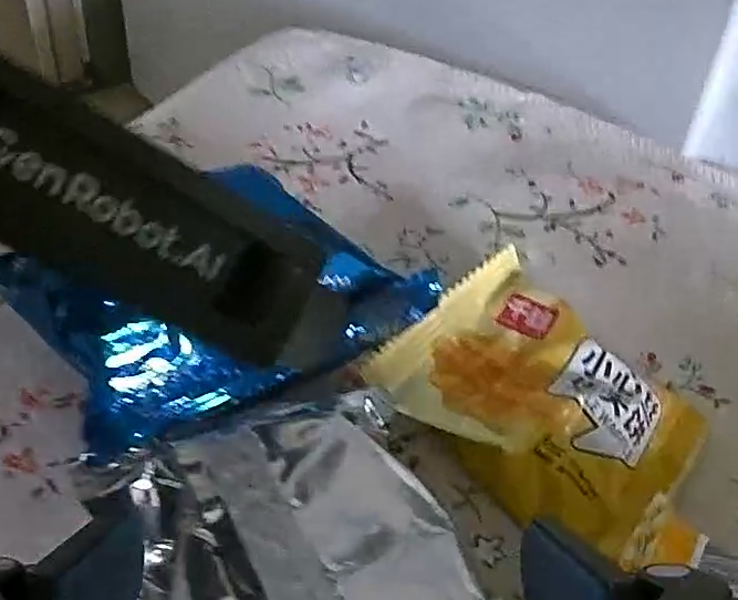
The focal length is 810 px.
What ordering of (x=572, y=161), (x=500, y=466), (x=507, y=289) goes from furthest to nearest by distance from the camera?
(x=572, y=161)
(x=507, y=289)
(x=500, y=466)

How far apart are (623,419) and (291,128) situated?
0.542 ft

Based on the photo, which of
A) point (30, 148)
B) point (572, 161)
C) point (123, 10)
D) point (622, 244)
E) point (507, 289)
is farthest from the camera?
point (123, 10)

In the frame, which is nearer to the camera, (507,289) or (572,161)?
(507,289)

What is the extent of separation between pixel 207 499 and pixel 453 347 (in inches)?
3.10

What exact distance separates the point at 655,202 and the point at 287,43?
16.8cm

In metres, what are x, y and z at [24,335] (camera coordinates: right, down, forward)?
(-0.099, 0.010, 0.223)

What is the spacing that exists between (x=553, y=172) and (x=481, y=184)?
0.030 meters

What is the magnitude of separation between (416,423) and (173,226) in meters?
0.119

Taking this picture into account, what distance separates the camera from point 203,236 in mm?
109

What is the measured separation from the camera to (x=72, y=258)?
100 mm

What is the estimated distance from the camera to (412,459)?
20.5 cm

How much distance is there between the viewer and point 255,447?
0.172m

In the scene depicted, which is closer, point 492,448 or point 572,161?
point 492,448

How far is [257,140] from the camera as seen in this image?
295 millimetres

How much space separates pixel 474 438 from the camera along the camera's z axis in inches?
7.62

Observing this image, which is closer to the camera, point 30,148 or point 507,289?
point 30,148

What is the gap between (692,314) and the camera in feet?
0.840

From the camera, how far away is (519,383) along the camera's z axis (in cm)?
20.7

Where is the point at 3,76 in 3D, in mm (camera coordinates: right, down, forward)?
(-41, -26, 85)

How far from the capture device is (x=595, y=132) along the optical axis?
321 mm

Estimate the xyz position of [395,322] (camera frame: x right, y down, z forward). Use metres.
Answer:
(0.006, 0.005, 0.200)
